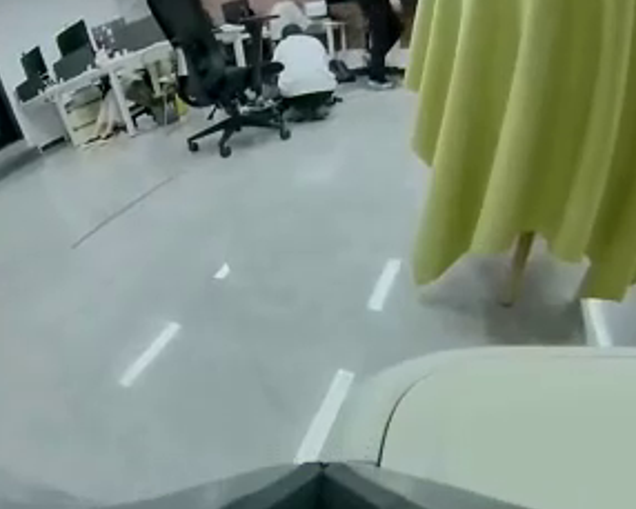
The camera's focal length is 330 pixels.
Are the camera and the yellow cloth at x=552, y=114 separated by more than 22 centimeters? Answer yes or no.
Yes

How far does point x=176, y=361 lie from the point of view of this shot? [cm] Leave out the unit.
73

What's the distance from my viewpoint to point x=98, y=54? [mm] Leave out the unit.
2586

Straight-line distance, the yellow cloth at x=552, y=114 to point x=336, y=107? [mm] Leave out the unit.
2604

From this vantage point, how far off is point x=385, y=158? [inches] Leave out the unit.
65

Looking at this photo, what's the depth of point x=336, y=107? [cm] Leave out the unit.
282

